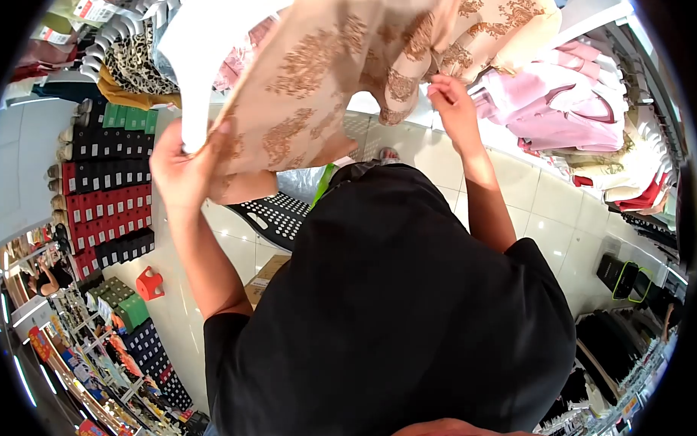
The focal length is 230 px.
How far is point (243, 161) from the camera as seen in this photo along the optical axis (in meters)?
0.282

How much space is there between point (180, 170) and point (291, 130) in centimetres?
21.9

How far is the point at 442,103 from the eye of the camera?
31.4 centimetres

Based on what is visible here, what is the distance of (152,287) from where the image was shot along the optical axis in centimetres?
164.7

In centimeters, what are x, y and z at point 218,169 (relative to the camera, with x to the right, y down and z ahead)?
(-15.5, -5.8, 24.5)

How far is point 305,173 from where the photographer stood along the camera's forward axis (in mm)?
1256

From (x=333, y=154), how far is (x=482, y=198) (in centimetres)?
41.9

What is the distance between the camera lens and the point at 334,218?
0.976 ft

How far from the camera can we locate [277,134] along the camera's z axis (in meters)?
0.335

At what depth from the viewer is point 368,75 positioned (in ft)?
1.523

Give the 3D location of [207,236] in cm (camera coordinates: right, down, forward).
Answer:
(-18.8, 2.6, 27.2)

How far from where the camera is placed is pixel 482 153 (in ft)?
1.025

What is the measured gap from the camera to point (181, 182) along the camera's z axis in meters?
0.188

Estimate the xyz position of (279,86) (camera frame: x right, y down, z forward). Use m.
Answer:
(-0.073, -0.141, 0.215)
